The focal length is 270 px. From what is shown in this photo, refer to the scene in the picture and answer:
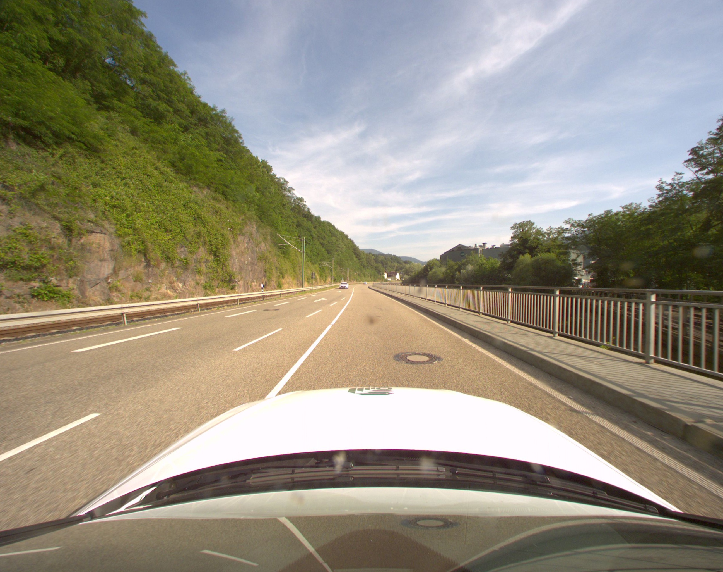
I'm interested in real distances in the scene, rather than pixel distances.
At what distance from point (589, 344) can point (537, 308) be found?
5.79ft

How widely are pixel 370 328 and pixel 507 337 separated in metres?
3.92

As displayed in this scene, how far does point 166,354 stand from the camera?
18.5ft

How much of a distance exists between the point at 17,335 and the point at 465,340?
1281cm

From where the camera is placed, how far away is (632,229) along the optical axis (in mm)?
31980

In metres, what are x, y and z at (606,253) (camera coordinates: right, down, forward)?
(30.81, -3.91, 34.71)

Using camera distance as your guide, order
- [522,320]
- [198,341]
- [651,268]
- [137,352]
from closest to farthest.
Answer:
1. [137,352]
2. [198,341]
3. [522,320]
4. [651,268]

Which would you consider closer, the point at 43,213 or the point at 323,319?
the point at 323,319

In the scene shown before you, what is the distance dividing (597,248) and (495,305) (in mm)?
35934

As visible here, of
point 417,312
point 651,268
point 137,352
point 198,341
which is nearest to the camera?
point 137,352

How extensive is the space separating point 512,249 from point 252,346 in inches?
2271

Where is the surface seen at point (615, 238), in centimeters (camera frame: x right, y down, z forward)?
(3251, -585, 3537)

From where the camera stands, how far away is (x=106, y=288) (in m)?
15.7

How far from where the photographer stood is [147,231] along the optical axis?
19694 millimetres

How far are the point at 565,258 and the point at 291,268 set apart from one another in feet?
171

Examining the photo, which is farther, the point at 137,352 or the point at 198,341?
the point at 198,341

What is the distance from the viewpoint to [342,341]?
22.0 ft

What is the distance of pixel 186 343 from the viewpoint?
6623 mm

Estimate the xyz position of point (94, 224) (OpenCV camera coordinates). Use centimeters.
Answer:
(-1503, -326, 1495)

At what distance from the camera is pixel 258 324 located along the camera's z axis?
9.34 m

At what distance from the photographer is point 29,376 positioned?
4.38 m

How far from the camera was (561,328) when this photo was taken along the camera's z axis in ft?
21.0

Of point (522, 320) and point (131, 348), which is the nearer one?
point (131, 348)
